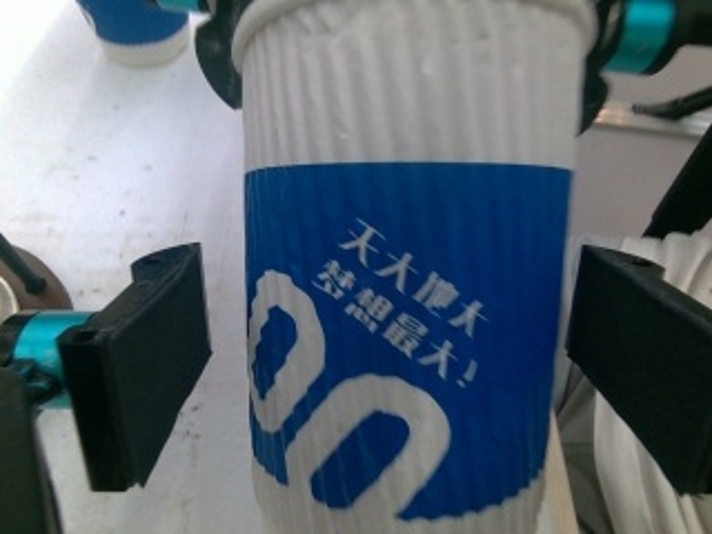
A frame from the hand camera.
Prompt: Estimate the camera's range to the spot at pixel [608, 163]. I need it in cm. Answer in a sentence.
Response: The depth of the spot at pixel [608, 163] is 107.2 centimetres.

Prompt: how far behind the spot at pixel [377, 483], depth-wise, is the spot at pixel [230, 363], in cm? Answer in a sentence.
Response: Subtracting the depth of the spot at pixel [377, 483] from that of the spot at pixel [230, 363] gives 13.0 centimetres.

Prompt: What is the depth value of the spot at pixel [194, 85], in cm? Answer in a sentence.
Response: The depth of the spot at pixel [194, 85] is 30.2 centimetres.

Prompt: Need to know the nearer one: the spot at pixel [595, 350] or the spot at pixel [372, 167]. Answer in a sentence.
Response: In the depth comparison of the spot at pixel [595, 350] and the spot at pixel [372, 167], the closer one is the spot at pixel [372, 167].

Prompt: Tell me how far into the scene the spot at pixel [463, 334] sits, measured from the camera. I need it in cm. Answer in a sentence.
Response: The spot at pixel [463, 334] has a depth from the camera of 7.7 centimetres.

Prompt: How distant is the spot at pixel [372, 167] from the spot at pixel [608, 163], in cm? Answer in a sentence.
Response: The actual distance between the spot at pixel [608, 163] and the spot at pixel [372, 167] is close to 116.1 centimetres.

